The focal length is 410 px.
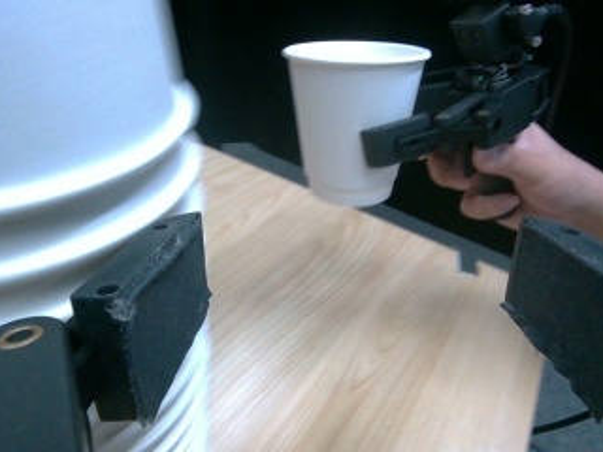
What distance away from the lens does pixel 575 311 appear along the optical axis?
0.07 meters

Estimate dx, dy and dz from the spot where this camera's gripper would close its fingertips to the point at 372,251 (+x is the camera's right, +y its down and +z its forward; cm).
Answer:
(6.7, 2.2, 35.9)

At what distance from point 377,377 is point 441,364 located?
6.1cm

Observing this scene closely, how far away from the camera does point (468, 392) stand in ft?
1.06

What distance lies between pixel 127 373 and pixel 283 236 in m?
0.41

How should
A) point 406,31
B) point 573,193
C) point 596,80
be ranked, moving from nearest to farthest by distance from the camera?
1. point 573,193
2. point 596,80
3. point 406,31

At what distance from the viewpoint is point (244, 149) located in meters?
1.73

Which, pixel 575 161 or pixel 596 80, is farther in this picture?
pixel 596 80

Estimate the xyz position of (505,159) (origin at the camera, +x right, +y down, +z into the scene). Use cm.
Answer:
(13.4, -4.4, 26.2)

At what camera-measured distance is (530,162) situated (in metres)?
0.26

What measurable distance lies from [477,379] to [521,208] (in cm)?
14.9

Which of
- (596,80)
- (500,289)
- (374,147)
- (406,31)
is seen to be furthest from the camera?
(406,31)

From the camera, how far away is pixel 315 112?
0.801 feet

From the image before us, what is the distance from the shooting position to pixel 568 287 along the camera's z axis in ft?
0.25

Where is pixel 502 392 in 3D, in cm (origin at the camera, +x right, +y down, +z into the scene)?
(16.5, 13.7, 32.7)

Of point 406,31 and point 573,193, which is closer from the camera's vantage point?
point 573,193

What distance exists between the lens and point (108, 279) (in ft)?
0.23

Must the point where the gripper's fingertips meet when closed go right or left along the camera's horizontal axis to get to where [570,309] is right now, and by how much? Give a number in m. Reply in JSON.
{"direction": "right", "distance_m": 0.036}

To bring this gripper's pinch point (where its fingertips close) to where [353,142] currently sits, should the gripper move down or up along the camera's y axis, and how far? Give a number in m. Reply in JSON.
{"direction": "up", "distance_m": 0.058}

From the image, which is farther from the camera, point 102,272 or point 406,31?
point 406,31

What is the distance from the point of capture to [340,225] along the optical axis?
510 mm

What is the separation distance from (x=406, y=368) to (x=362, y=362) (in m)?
0.04

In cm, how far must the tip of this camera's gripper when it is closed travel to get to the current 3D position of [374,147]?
13.7

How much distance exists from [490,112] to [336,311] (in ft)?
0.75

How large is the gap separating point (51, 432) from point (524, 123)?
273 millimetres

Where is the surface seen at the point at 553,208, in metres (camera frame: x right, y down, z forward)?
(0.177, -0.013, 0.279)

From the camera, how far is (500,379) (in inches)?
13.29
